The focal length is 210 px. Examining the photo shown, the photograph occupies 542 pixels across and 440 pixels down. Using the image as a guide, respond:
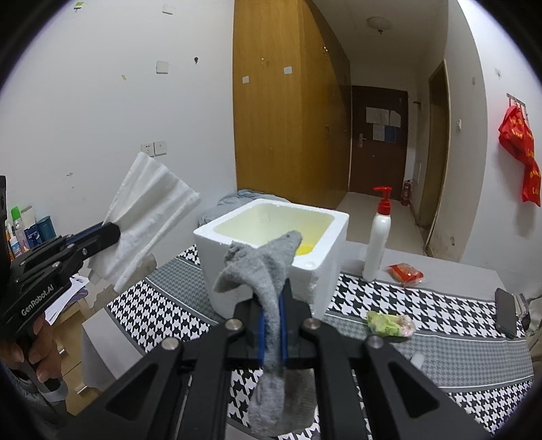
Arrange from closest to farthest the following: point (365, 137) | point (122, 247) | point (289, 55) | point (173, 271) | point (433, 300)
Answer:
1. point (122, 247)
2. point (433, 300)
3. point (173, 271)
4. point (289, 55)
5. point (365, 137)

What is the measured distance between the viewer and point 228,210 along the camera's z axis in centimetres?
146.5

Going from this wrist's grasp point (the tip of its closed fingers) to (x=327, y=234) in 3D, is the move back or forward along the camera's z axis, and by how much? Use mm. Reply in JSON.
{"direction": "forward", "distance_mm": 132}

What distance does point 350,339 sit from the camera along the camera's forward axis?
0.071 m

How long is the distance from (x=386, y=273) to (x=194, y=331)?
42.0 centimetres

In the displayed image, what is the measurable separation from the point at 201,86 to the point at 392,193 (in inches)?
139.02

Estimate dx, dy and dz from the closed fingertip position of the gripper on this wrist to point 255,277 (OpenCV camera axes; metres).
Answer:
(-0.009, -0.014, -0.031)

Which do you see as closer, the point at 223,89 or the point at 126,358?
the point at 126,358

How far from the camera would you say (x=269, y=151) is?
1495 mm

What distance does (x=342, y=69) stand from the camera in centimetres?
222.1

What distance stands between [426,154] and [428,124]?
0.434 meters

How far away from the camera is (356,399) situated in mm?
40

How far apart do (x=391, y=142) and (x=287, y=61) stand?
2.777 meters

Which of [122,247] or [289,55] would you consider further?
[289,55]

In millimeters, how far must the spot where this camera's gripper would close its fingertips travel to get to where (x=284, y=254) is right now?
25

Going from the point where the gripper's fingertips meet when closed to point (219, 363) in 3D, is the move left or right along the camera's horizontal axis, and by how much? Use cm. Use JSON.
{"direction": "left", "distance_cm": 1.8}

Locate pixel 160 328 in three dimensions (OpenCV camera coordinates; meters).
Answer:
(-0.198, 0.175, 0.301)

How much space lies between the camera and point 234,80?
4.435 ft

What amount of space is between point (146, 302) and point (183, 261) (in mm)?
160

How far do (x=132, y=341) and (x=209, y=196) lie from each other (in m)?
1.339

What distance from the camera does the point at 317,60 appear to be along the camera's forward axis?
1.322 meters

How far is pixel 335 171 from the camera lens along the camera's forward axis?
2.482 m

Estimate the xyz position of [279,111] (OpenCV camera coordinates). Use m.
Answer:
(0.056, -0.853, 1.322)

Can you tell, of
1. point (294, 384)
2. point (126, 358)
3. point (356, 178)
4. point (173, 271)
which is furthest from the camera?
point (356, 178)

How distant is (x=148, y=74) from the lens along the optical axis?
769mm

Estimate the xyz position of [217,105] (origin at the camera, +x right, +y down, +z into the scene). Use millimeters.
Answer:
(-403, -943, 1321)

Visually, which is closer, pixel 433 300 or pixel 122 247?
pixel 122 247
